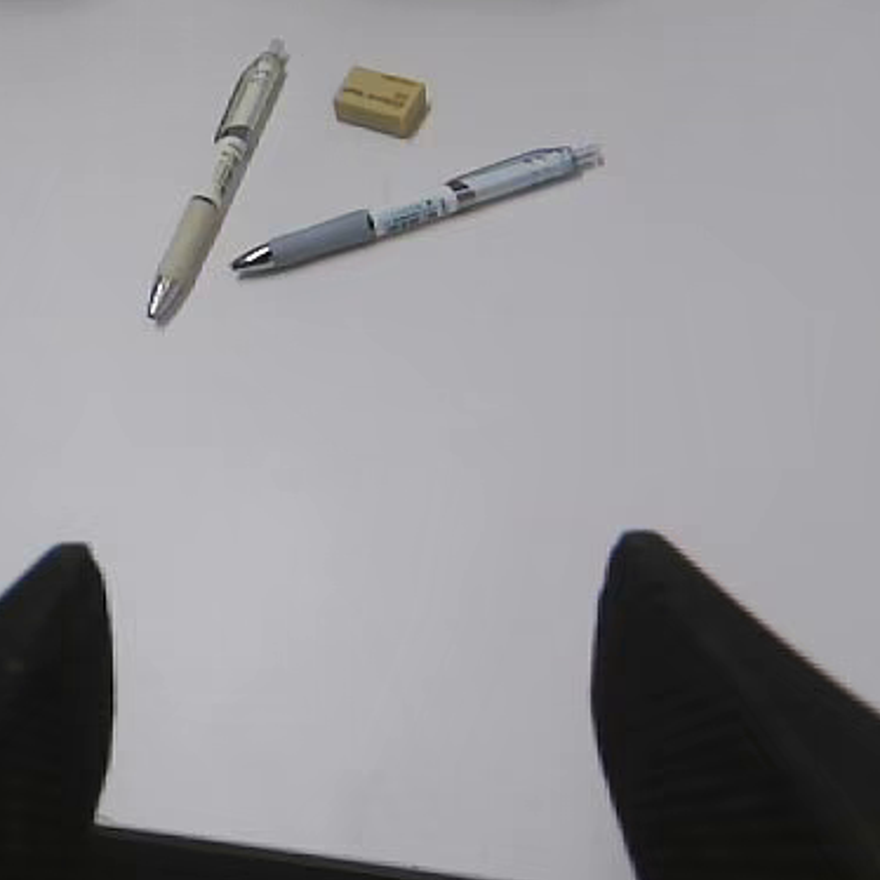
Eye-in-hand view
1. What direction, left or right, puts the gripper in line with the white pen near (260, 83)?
Left
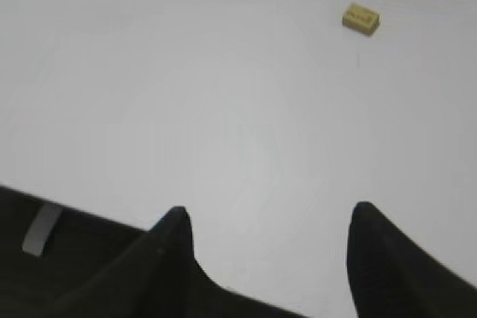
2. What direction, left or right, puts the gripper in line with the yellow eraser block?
Right
